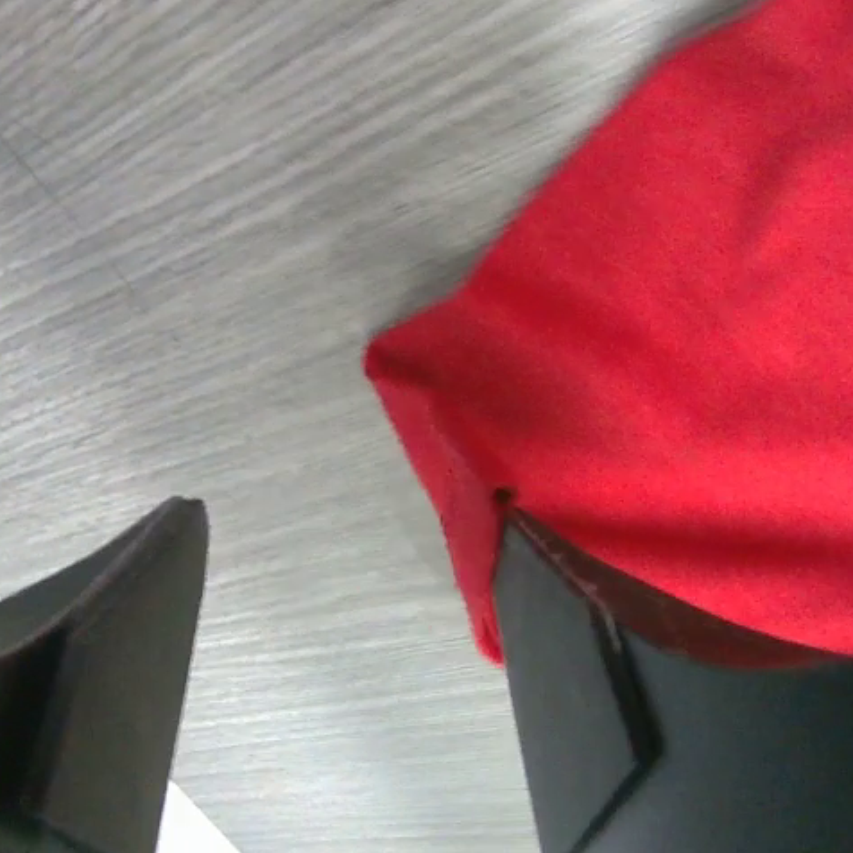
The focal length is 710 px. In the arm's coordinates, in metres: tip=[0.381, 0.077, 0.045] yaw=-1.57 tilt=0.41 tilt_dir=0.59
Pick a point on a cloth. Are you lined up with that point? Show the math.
Cloth: at (680, 366)
Spot straight below the gripper: (374, 444)
Offset right in the picture ≈ 0.064 m
Offset up in the picture ≈ 0.030 m
Picture right, in the arm's axes = (cos(yaw), sin(yaw)) = (cos(-1.57), sin(-1.57)) = (0.001, -1.000)
Picture up, in the arm's axes = (-sin(yaw), cos(yaw)) = (1.000, 0.001)
Move = offset right × picture right + offset up × picture up = 0.064 × (0.001, -1.000) + 0.030 × (1.000, 0.001) = (0.030, -0.064) m
New position = tip + move = (0.381, 0.077) + (0.030, -0.064) = (0.411, 0.013) m
Distance to move = √(0.030² + (-0.064)²) = 0.071 m
Lined up (within 0.02 m)? 0.071 ≥ 0.02, so no
